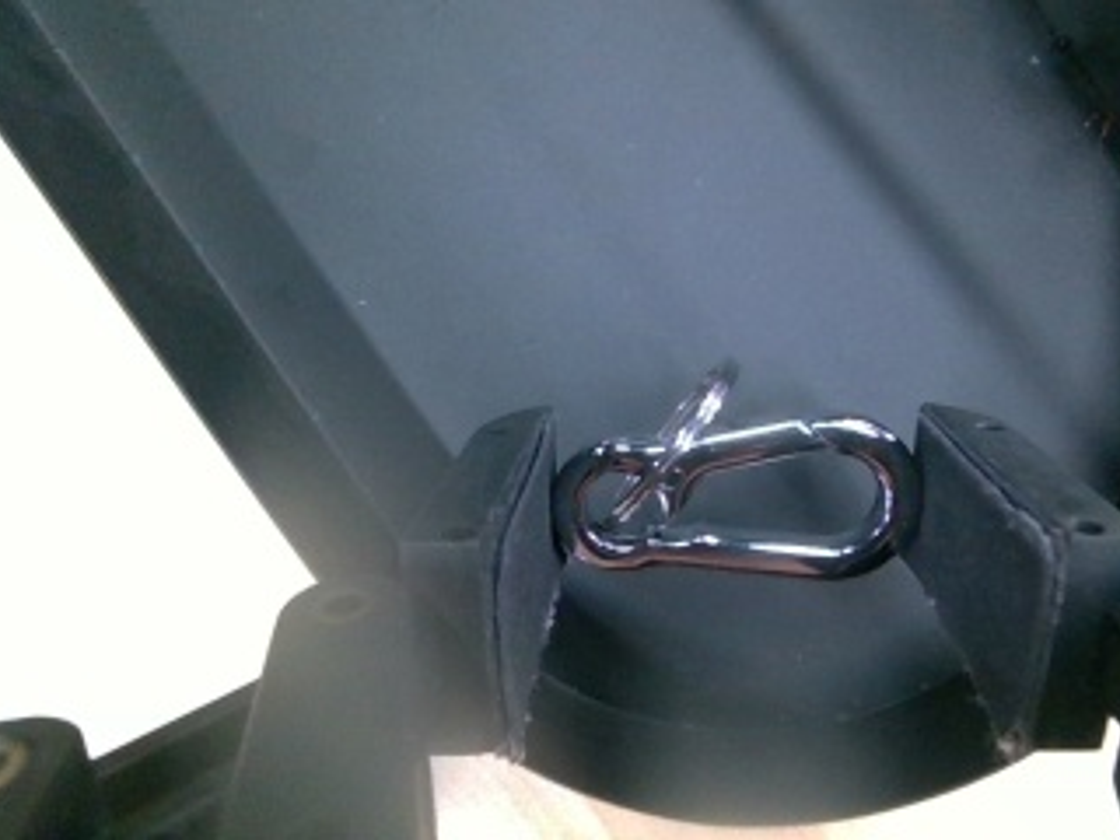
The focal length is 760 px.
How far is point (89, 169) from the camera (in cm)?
12.4
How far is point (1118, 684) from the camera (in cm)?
6.9
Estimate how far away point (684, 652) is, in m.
0.139
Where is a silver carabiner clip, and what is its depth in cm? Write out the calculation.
Location: (666, 463)
Endpoints: (569, 463), (915, 476)
Size in pixels = √((915 − 569)² + (476 − 463)²) = 346 px
Real size ≈ 4.4 cm
Distance = focal length × real size / size in pixels = 760 × 4.4 / 346 = 9.7 cm
